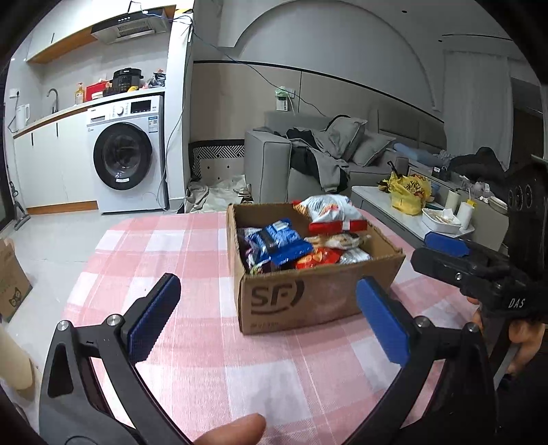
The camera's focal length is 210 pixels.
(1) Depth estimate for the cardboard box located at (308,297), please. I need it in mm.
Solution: 202
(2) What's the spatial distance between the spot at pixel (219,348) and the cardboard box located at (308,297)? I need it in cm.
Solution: 12.0
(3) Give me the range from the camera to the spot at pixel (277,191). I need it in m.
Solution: 1.423
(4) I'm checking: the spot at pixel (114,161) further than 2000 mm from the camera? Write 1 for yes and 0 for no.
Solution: 0
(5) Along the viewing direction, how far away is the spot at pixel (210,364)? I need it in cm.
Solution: 18.3
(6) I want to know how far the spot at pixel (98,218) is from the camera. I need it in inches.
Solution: 50.4
